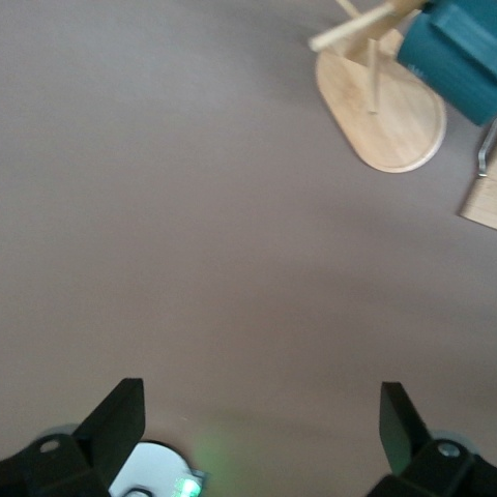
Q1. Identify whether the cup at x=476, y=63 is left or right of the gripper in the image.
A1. Easy: right.

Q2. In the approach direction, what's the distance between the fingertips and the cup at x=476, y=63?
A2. Looks like 15 centimeters.

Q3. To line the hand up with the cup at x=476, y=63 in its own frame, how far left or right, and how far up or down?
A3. The gripper should go 15 centimeters right and 19 centimeters up.

